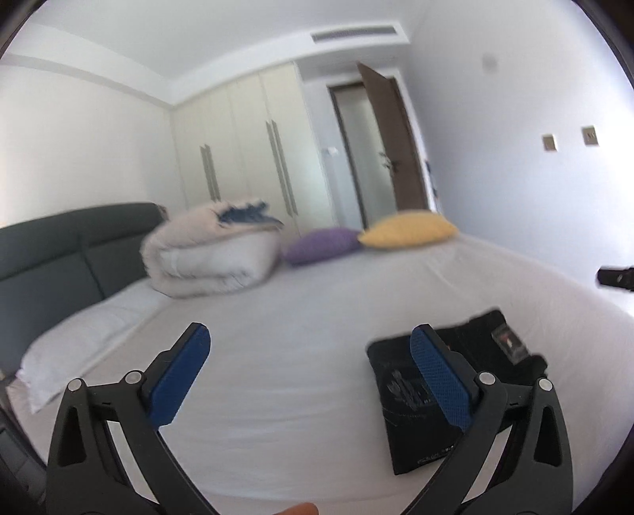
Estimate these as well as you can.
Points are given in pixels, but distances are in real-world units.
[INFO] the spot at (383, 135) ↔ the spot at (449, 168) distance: 87 cm
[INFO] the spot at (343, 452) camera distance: 25 cm
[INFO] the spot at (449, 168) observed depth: 239 cm
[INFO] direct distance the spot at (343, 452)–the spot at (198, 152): 305 cm
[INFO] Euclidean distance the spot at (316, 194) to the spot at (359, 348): 227 cm
